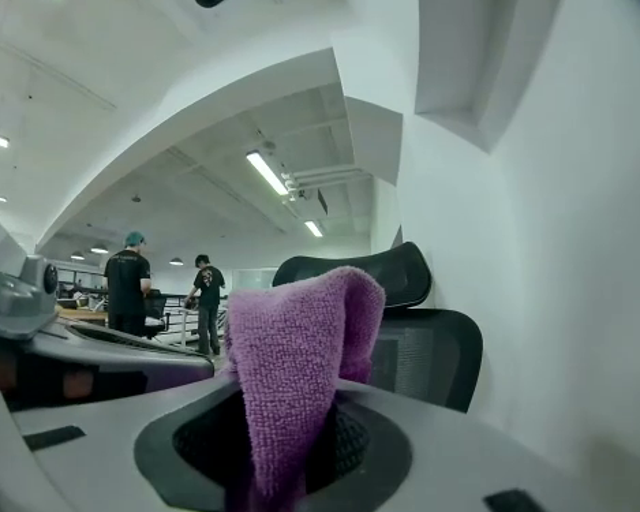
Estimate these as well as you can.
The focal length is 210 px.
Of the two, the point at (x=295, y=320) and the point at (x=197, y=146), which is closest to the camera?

the point at (x=295, y=320)

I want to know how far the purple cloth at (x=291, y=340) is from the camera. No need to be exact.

7 centimetres

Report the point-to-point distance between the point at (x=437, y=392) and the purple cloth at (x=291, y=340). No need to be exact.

40 centimetres

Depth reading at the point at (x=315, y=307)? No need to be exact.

7 centimetres

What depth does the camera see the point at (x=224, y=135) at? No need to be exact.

263 centimetres

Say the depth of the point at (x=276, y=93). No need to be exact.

106 centimetres

